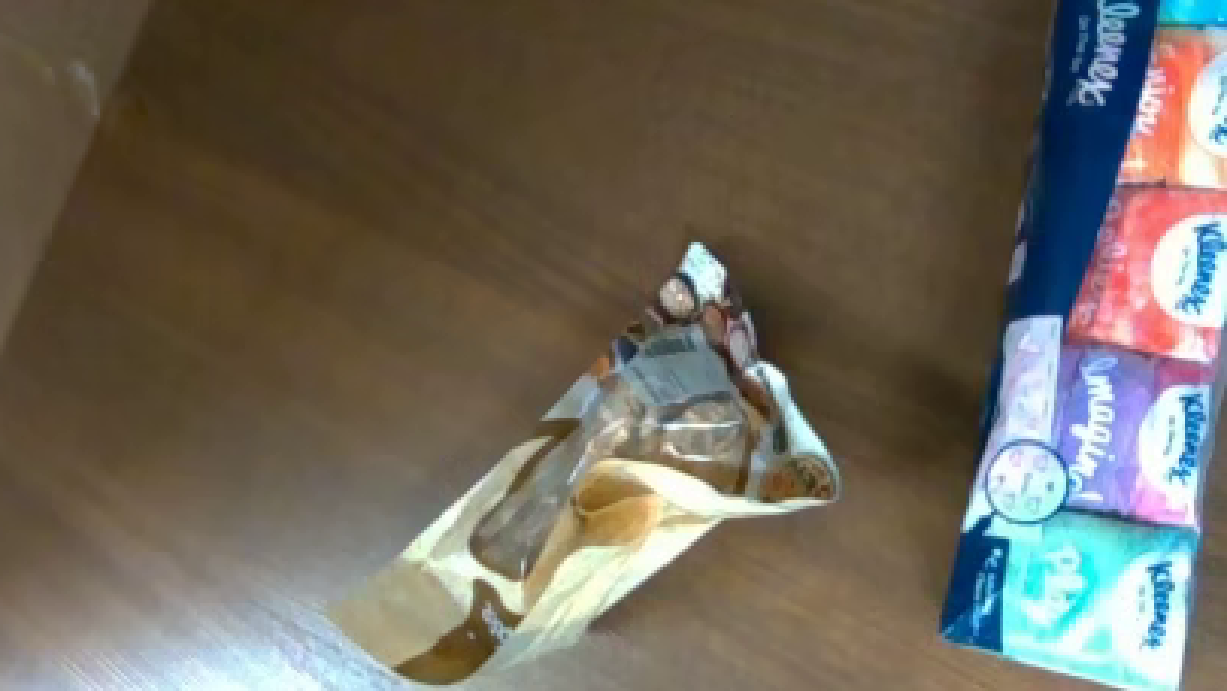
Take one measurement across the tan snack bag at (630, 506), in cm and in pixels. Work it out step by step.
Actual size ≈ 16.9 cm
Endpoints: (463, 677), (767, 368)
Size in the image = √((767 − 463)² + (677 − 368)²) = 433 px
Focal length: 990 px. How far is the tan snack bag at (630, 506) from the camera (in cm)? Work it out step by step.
Distance from the camera = focal length × actual size ÷ size in the image = 990 × 16.9 ÷ 433 = 38.6 cm
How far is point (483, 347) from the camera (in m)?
0.46
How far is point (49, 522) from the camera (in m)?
0.54
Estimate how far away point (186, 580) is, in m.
0.51
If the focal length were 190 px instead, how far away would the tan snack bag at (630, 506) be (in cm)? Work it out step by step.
Distance from the camera = focal length × actual size ÷ size in the image = 190 × 16.9 ÷ 433 = 7.4 cm
